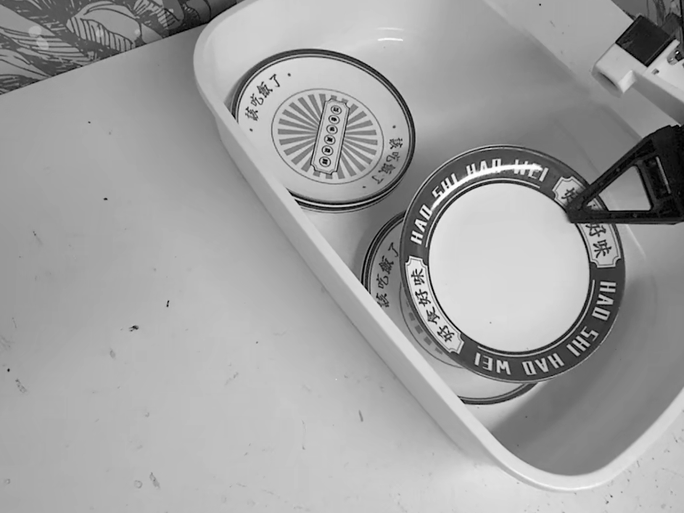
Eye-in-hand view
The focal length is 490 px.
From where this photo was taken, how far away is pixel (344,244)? Approximately 45.7 cm.
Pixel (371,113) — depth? 50.9 cm, roughly.
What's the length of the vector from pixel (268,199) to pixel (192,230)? Roughly 7.9 cm.
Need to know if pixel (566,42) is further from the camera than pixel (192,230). yep
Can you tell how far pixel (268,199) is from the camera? That's 40.8 cm.
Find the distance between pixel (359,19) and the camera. Around 54.4 cm.
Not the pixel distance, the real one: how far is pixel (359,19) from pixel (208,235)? roughly 28.6 cm
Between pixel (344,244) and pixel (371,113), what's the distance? 14.0 cm or so.
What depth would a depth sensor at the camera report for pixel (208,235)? Maybe 43.6 cm.
